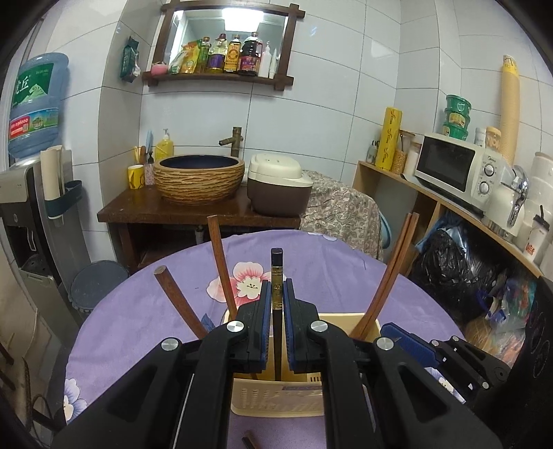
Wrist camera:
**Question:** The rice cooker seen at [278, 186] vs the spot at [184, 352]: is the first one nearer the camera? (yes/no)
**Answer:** no

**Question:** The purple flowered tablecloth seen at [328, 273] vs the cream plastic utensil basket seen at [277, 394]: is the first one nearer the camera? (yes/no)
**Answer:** no

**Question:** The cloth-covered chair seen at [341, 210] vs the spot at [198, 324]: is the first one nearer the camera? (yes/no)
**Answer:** no

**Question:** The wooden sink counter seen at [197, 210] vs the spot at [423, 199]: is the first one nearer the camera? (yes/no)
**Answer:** yes

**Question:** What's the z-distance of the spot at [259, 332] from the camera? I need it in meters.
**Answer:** 0.079m

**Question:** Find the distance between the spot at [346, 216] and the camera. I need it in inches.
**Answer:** 30.8in

